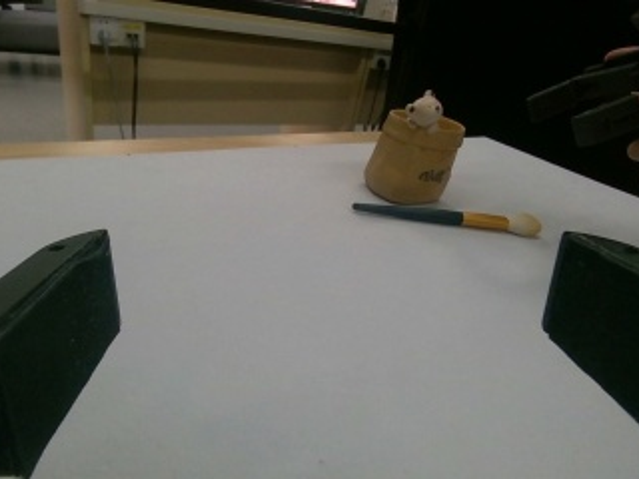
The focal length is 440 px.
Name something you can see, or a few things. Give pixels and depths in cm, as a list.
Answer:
- wall socket (118,34): 139.6 cm

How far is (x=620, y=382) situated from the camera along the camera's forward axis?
8.0 centimetres

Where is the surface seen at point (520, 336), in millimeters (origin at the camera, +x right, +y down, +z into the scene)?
(127, 62, 286)

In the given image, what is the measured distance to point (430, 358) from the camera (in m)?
0.249

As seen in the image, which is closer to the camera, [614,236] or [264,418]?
[264,418]

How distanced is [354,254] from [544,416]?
0.158 metres

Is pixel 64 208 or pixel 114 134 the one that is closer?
pixel 64 208

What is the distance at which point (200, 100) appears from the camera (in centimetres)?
166.1

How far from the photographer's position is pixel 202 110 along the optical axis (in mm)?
1686

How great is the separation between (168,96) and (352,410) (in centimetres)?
162.0

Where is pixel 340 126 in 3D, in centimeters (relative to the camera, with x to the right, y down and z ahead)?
(9.6, -54.8, 212.0)

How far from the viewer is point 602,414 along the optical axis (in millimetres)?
240

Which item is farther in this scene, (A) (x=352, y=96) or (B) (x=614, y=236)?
(A) (x=352, y=96)

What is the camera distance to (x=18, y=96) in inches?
103.36

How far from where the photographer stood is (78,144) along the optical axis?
0.451m

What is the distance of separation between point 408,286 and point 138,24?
1496 mm

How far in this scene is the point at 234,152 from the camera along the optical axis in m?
0.471

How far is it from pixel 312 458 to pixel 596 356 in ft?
0.424
